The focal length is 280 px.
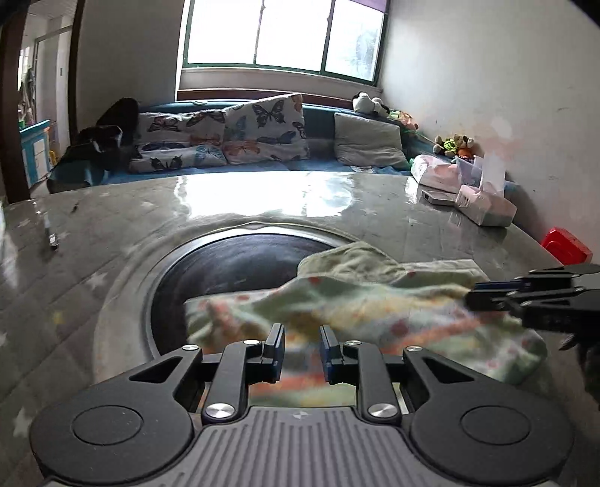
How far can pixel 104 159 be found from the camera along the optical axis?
104.3 cm

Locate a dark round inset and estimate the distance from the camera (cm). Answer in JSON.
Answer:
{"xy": [233, 262], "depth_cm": 28.0}

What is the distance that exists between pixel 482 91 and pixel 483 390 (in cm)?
236.7

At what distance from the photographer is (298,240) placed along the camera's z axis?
0.33 metres

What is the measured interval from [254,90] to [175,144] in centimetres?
93.6

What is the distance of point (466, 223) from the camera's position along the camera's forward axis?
0.47 metres

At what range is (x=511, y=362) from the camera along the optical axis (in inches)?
7.49

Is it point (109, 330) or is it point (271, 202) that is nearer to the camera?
point (109, 330)

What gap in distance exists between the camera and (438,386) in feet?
0.22

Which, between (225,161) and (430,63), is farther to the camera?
(430,63)

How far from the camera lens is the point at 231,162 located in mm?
1609

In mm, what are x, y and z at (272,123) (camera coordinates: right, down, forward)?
(-197, -933, 1694)

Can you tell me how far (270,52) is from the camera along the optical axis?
83.79 inches

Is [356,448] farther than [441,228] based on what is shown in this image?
No

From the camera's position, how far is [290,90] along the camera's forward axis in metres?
2.30

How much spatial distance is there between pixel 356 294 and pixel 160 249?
21.3 centimetres

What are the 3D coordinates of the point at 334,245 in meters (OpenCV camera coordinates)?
(0.038, -0.021, 0.331)

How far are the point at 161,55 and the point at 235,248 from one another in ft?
6.35
